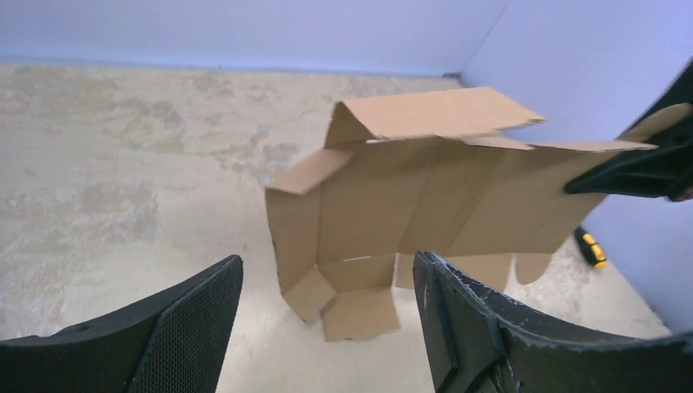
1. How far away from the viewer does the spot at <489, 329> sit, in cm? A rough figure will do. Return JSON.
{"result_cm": 7}
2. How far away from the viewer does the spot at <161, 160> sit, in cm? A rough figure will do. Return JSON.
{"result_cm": 44}
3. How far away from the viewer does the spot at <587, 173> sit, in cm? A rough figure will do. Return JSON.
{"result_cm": 29}
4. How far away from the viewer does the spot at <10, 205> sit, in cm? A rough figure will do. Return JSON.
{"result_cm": 35}
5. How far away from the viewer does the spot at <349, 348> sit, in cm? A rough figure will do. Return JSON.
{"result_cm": 38}
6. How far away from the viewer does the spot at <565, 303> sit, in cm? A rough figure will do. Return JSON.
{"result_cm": 54}
